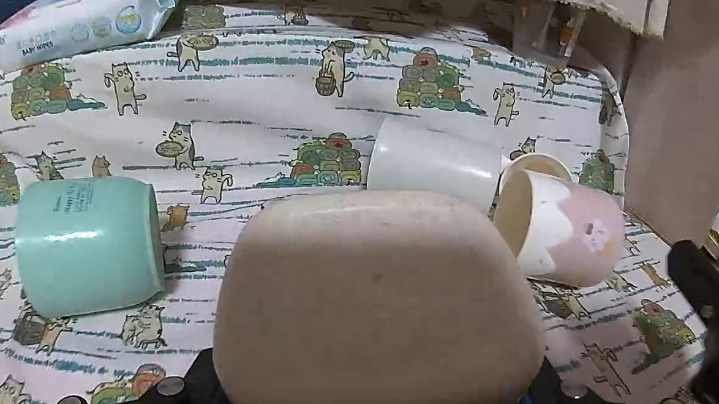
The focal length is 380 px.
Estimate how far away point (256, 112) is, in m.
0.330
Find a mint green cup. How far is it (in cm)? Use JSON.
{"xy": [89, 251], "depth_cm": 16.7}
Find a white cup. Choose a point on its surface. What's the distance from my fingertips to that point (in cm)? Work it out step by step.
Where the fingertips would meet: at (367, 312), depth: about 13.1 cm
White cup: at (413, 157), depth: about 31.8 cm
Forward = object depth - fingertip depth = 31.8 - 13.1 = 18.7 cm
Right of the fingertips: about 3.8 cm
Down from the fingertips: about -8.3 cm
Total distance = sqrt(forward^2 + right^2 + down^2) = sqrt(18.7^2 + 3.8^2 + (-8.3)^2) = 20.8 cm
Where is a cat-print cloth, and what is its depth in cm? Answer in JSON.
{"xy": [256, 104], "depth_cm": 32.5}
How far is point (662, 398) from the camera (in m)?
0.185
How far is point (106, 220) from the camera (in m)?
0.174
